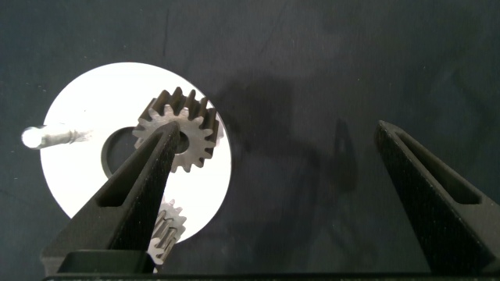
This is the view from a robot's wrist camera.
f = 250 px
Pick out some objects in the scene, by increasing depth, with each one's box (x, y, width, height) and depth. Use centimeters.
1. metal gear: [133, 87, 86, 86], 12.2 cm
2. shiny metal disc: [41, 62, 190, 179], 17.9 cm
3. metal gear: [148, 200, 39, 65], 18.7 cm

